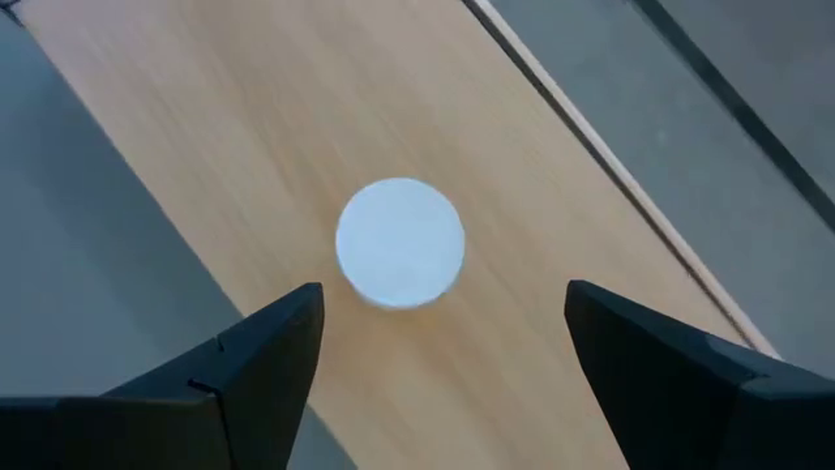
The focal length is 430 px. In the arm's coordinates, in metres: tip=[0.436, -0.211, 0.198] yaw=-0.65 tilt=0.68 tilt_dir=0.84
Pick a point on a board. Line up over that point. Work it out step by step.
Board: pixel (196, 131)
Going straight down, the gripper lands at: (424, 338)
Gap right in the picture ≈ -0.113 m
Gap up in the picture ≈ 0.096 m
Picture right, in the arm's axes = (cos(yaw), sin(yaw)) = (cos(-0.65), sin(-0.65)) = (0.796, -0.605)
Picture up, in the arm's axes = (-sin(yaw), cos(yaw)) = (0.605, 0.796)
Move = gap right × picture right + gap up × picture up = -0.113 × (0.796, -0.605) + 0.096 × (0.605, 0.796) = (-0.032, 0.145) m
Target = tip + move = (0.436, -0.211) + (-0.032, 0.145) = (0.404, -0.066) m
Distance to move = √((-0.032)² + 0.145²) = 0.148 m
Lined up already (within 0.02 m)? 0.148 ≥ 0.02, so no
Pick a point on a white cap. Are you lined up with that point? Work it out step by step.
White cap: pixel (399, 244)
Going straight down, the gripper lands at: (424, 338)
Gap right in the picture ≈ -0.014 m
Gap up in the picture ≈ 0.025 m
Picture right, in the arm's axes = (cos(yaw), sin(yaw)) = (cos(-0.65), sin(-0.65)) = (0.796, -0.605)
Picture up, in the arm's axes = (-sin(yaw), cos(yaw)) = (0.605, 0.796)
Move = gap right × picture right + gap up × picture up = -0.014 × (0.796, -0.605) + 0.025 × (0.605, 0.796) = (0.004, 0.028) m
Target = tip + move = (0.436, -0.211) + (0.004, 0.028) = (0.440, -0.183) m
Distance to move = √(0.004² + 0.028²) = 0.028 m
Lined up (within 0.02 m)? 0.028 ≥ 0.02, so no
